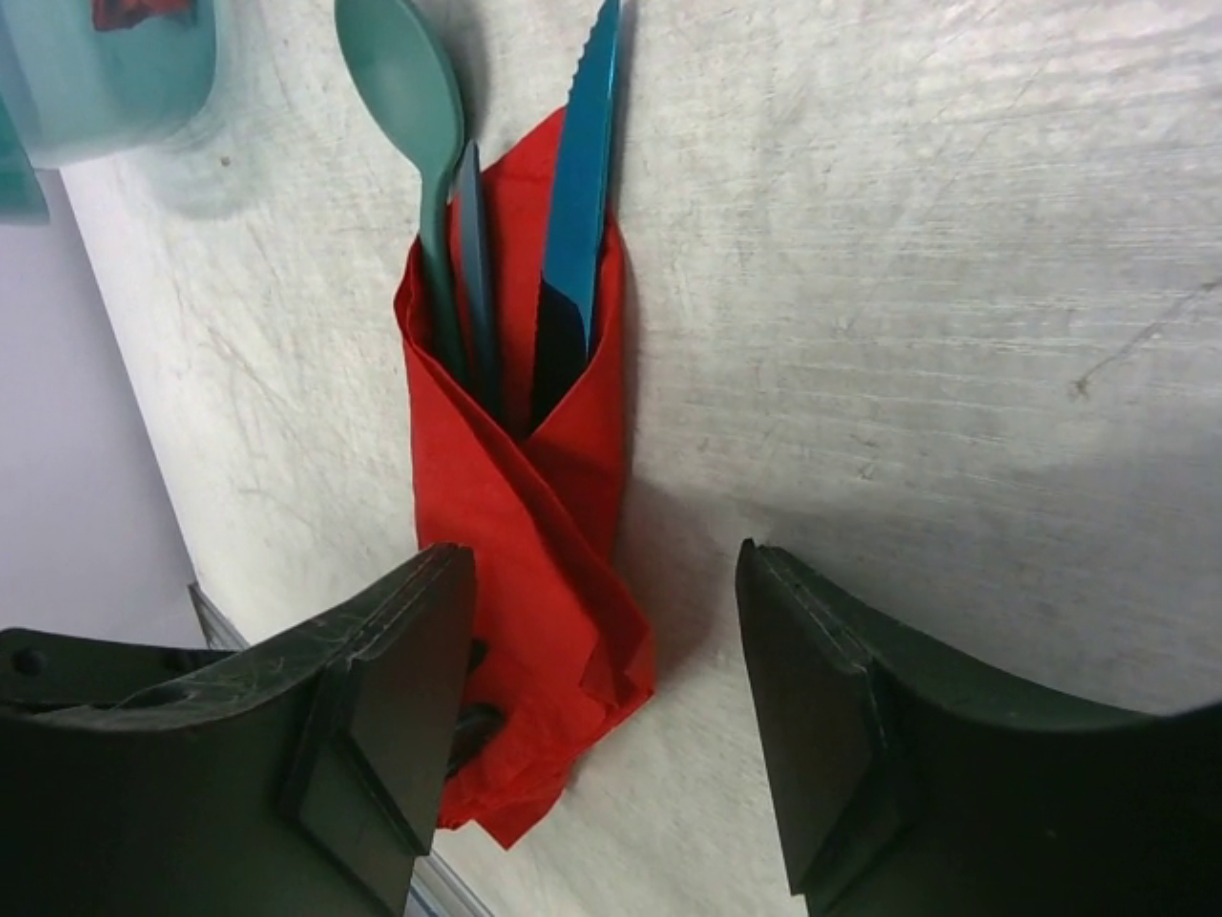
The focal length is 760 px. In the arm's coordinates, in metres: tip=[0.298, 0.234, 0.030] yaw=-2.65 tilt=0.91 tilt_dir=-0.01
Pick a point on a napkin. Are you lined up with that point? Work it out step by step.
Napkin: at (527, 497)
Going straight down, the gripper lands at: (682, 505)
Offset right in the image ≈ -0.023 m
Offset up in the image ≈ 0.001 m
Image right, in the arm's axes = (cos(yaw), sin(yaw)) = (cos(-2.65), sin(-2.65)) = (-0.882, -0.472)
Image up, in the arm's axes = (-sin(yaw), cos(yaw)) = (0.472, -0.882)
Move = offset right × image right + offset up × image up = -0.023 × (-0.882, -0.472) + 0.001 × (0.472, -0.882) = (0.021, 0.010) m
Goal = tip + move = (0.298, 0.234) + (0.021, 0.010) = (0.319, 0.244) m
Distance to move = √(0.021² + 0.010²) = 0.023 m
Lined up (within 0.02 m)? 0.023 ≥ 0.02, so no
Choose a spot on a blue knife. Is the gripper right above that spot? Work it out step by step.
Blue knife: at (566, 342)
Going straight down, the gripper lands at: (682, 505)
Offset right in the image ≈ -0.032 m
Offset up in the image ≈ 0.030 m
Image right, in the arm's axes = (cos(yaw), sin(yaw)) = (cos(-2.65), sin(-2.65)) = (-0.882, -0.472)
Image up, in the arm's axes = (-sin(yaw), cos(yaw)) = (0.472, -0.882)
Move = offset right × image right + offset up × image up = -0.032 × (-0.882, -0.472) + 0.030 × (0.472, -0.882) = (0.042, -0.011) m
Goal = tip + move = (0.298, 0.234) + (0.042, -0.011) = (0.340, 0.223) m
Distance to move = √(0.042² + (-0.011)²) = 0.043 m
Lined up (within 0.02 m)? 0.043 ≥ 0.02, so no
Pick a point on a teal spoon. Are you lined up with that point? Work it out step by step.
Teal spoon: at (396, 58)
Going straight down, the gripper lands at: (682, 505)
Offset right in the image ≈ -0.082 m
Offset up in the image ≈ 0.087 m
Image right, in the arm's axes = (cos(yaw), sin(yaw)) = (cos(-2.65), sin(-2.65)) = (-0.882, -0.472)
Image up, in the arm's axes = (-sin(yaw), cos(yaw)) = (0.472, -0.882)
Move = offset right × image right + offset up × image up = -0.082 × (-0.882, -0.472) + 0.087 × (0.472, -0.882) = (0.113, -0.038) m
Goal = tip + move = (0.298, 0.234) + (0.113, -0.038) = (0.411, 0.196) m
Distance to move = √(0.113² + (-0.038)²) = 0.119 m
Lined up (within 0.02 m)? 0.119 ≥ 0.02, so no
